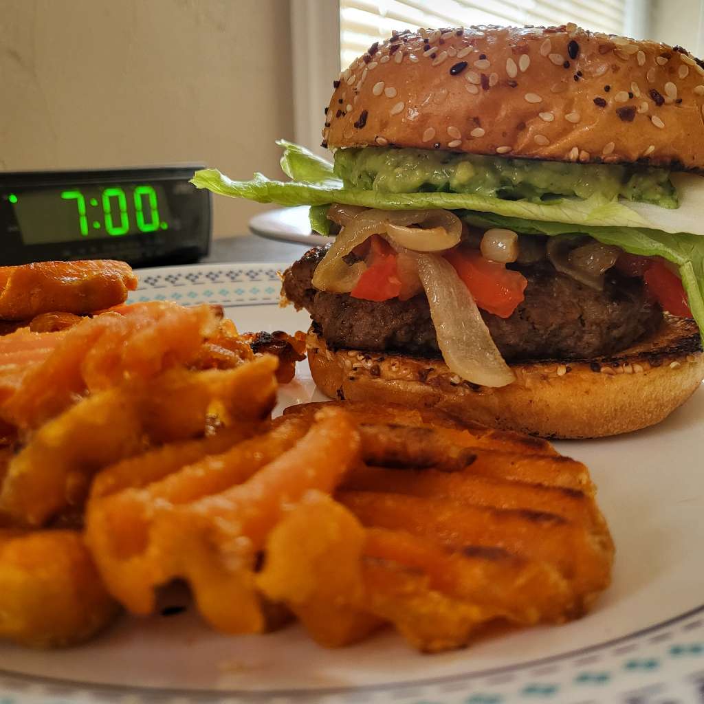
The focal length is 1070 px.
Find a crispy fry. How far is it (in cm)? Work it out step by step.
Position in the image: (215, 520)
Endpoints: (108, 587), (355, 431)
Size in the image = sqrt((355 - 108)**2 + (587 - 431)**2) = 292 px
Physical size ~ 4.6 cm
Distance = focal length * physical size / size in the image = 1070 * 4.6 / 292 = 16.9 cm
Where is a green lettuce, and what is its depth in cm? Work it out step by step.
Position in the image: (331, 191)
Endpoints: (194, 177), (645, 223)
Size in the image = sqrt((645 - 194)**2 + (223 - 177)**2) = 453 px
Physical size ~ 11.5 cm
Distance = focal length * physical size / size in the image = 1070 * 11.5 / 453 = 27.2 cm
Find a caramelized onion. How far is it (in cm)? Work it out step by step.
Position in the image: (460, 326)
Endpoints: (423, 254), (491, 385)
Size in the image = sqrt((491 - 423)**2 + (385 - 254)**2) = 148 px
Physical size ~ 3.5 cm
Distance = focal length * physical size / size in the image = 1070 * 3.5 / 148 = 25.3 cm
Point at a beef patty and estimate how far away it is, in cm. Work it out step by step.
Position in the image: (515, 337)
Endpoints: (284, 292), (658, 320)
Size in the image = sqrt((658 - 284)**2 + (320 - 292)**2) = 375 px
Physical size ~ 9.2 cm
Distance = focal length * physical size / size in the image = 1070 * 9.2 / 375 = 26.3 cm
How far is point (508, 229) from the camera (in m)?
0.259
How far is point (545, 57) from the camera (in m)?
0.248
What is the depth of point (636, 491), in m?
0.232
